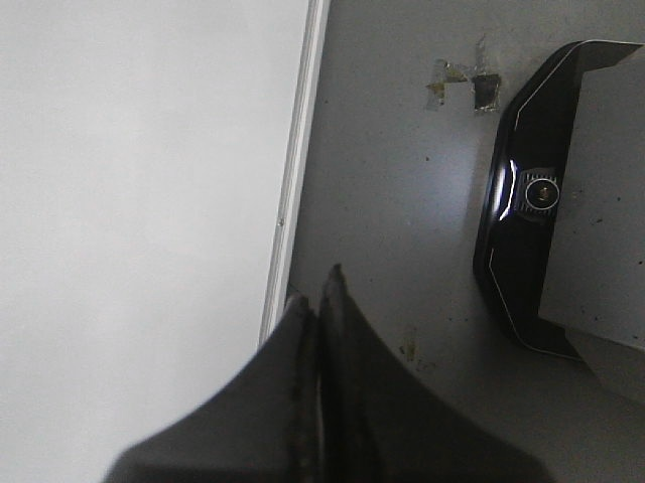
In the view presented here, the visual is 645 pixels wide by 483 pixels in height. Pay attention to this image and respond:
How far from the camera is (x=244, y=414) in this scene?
0.240 feet

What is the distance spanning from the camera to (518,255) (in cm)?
84.0

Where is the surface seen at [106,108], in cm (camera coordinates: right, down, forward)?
(-11.6, -5.9, 26.5)

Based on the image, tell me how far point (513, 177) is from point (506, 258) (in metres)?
0.140

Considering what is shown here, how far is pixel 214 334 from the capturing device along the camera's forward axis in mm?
326

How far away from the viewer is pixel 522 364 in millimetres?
950

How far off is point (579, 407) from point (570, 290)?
1.238ft

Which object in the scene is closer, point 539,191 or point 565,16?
point 539,191

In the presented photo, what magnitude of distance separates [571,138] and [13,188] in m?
0.747

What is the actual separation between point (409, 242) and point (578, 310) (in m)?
0.374

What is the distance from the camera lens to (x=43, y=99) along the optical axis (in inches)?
9.72

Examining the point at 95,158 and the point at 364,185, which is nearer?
the point at 95,158

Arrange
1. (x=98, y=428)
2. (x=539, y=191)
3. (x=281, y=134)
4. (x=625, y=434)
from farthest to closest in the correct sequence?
(x=625, y=434), (x=539, y=191), (x=281, y=134), (x=98, y=428)

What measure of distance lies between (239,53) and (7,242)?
0.164 m

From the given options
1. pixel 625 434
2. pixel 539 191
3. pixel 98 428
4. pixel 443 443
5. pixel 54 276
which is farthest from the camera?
pixel 625 434

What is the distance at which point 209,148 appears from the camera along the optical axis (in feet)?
0.987

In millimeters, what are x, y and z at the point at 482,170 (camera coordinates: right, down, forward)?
(307, -94, 958)

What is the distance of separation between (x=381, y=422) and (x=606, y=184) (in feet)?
2.208

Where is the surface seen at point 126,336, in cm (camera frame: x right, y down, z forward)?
(-11.5, 6.8, 28.9)

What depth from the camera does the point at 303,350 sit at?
102 mm

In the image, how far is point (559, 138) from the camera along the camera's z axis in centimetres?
79.5

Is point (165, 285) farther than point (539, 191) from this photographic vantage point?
No

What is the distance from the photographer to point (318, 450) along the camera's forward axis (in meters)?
0.078
